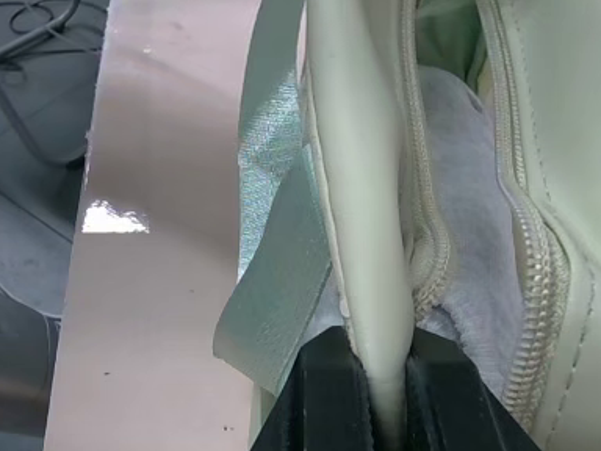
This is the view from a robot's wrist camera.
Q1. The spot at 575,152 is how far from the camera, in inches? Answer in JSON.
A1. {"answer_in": 4.8}

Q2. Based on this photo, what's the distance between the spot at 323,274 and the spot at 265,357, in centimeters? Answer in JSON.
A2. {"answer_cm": 3.5}

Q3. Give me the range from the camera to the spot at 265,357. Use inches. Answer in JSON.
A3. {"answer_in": 5.0}

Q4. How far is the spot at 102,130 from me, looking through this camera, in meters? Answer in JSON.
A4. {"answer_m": 0.313}

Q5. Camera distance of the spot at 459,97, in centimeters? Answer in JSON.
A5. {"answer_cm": 16.0}

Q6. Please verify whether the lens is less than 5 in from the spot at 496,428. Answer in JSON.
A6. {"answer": true}

